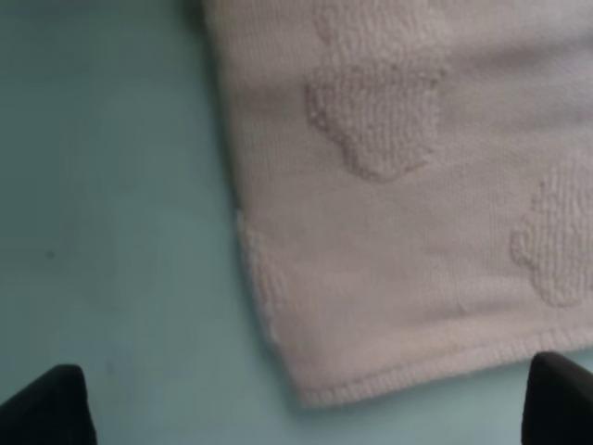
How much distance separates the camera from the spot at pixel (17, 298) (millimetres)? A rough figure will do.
150

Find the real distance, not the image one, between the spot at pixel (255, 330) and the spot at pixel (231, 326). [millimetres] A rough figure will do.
7

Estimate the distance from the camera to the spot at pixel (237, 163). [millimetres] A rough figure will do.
141

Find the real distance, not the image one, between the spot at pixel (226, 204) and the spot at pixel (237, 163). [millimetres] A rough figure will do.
11

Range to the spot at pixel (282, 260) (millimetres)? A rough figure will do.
146

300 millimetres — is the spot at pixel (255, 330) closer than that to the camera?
yes

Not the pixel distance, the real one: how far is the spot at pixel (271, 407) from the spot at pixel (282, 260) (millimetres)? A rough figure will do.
46

